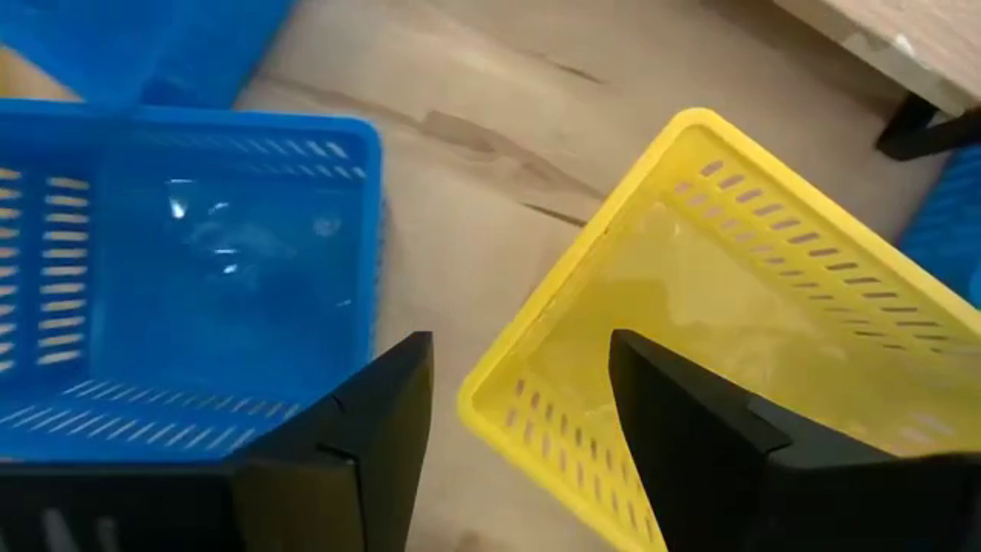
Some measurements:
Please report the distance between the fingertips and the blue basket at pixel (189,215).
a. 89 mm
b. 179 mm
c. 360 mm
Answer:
b.
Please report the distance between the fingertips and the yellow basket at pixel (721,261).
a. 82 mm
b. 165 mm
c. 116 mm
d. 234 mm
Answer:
c.
